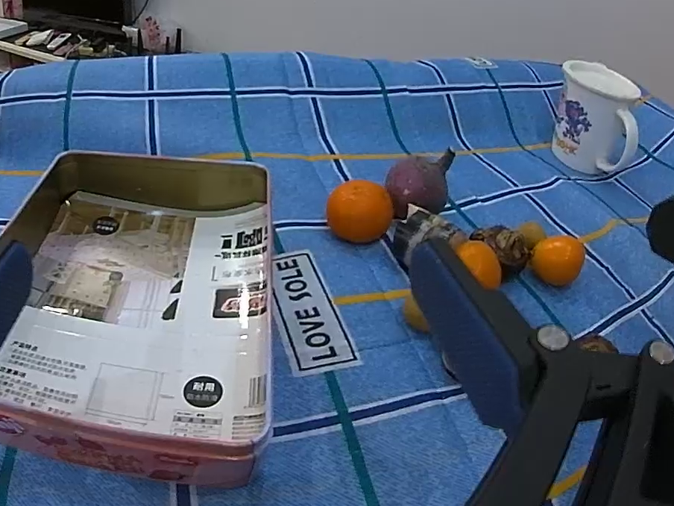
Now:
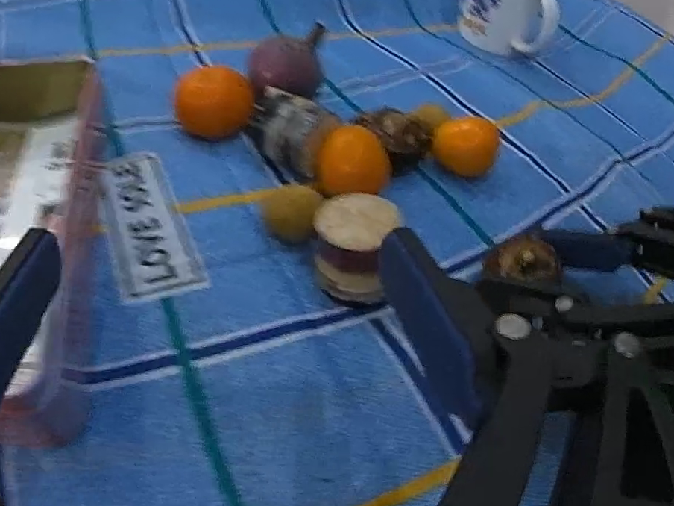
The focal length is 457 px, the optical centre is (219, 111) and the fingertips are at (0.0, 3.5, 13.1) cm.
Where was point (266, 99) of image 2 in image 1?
[409, 215]
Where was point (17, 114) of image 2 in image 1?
[182, 202]
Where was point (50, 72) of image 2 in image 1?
[223, 171]
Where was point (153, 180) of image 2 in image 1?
[310, 274]
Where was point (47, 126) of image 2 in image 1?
[211, 217]
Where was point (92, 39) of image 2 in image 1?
[243, 139]
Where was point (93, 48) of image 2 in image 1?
[246, 148]
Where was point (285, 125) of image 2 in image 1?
[423, 237]
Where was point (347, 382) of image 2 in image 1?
[462, 438]
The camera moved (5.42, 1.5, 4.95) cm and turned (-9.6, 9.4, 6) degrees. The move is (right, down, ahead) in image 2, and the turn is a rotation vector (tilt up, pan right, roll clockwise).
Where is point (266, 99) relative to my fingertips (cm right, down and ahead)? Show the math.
Same point in image 1: (409, 215)
Lens distortion: too large to triangulate
Depth by eye ≈ 24.7 cm
Right of the camera = (x - centre x) * depth / focal length = (266 - 219) * 24.7 / 457 = 2.5 cm
Down from the camera = (y - centre y) * depth / focal length = (99 - 111) * 24.7 / 457 = -0.6 cm
Offset = (right, down, depth) - fingertips = (2.5, -0.6, 24.7) - (0.0, 3.5, 13.1) = (2.5, -4.1, 11.6) cm
Would the fingertips close on that exact spot? no
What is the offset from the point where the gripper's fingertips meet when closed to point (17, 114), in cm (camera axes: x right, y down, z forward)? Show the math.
Same point in image 1: (182, 202)
Lens distortion: too large to triangulate
Depth by eye ≈ 27.4 cm
Right of the camera ≈ -13.0 cm
Down from the camera ≈ 0.2 cm
Offset = (right, down, depth) - fingertips = (-13.0, 0.2, 27.4) - (0.0, 3.5, 13.1) = (-13.0, -3.3, 14.3) cm
Would the fingertips close on that exact spot? no
